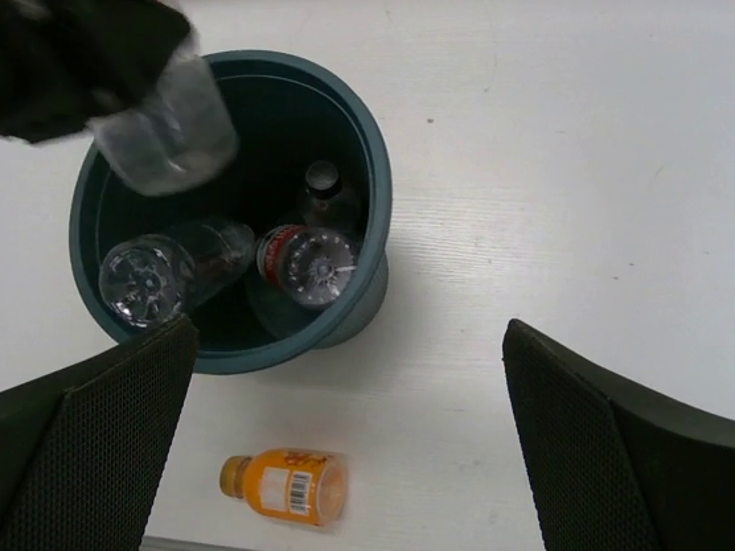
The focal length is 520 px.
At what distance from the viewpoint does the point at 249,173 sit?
1.662 feet

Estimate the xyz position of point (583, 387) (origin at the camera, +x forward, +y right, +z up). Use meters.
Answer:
(0.095, 0.040, -0.021)

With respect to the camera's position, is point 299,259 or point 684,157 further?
point 684,157

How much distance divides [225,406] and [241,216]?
0.209 metres

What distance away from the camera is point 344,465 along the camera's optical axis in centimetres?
53.4

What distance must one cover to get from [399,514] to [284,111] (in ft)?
1.303

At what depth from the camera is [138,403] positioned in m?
0.115

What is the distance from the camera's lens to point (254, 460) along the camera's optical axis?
0.510 metres

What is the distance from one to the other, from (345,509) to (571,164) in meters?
0.436

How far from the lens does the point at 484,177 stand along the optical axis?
1.884ft

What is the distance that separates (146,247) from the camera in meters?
0.338

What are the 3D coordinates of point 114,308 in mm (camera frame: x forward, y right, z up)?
(339, -166, -22)

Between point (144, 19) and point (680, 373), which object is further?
point (680, 373)

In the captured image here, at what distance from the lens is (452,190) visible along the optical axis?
0.577 m

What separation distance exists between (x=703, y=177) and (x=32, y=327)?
786 millimetres

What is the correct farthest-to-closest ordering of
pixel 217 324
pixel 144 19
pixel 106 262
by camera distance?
1. pixel 217 324
2. pixel 106 262
3. pixel 144 19

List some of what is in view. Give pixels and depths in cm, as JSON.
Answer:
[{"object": "bin", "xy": [380, 206], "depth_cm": 33.0}, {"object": "held bottle", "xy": [171, 127], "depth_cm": 27.4}]

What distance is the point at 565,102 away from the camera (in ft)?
1.892
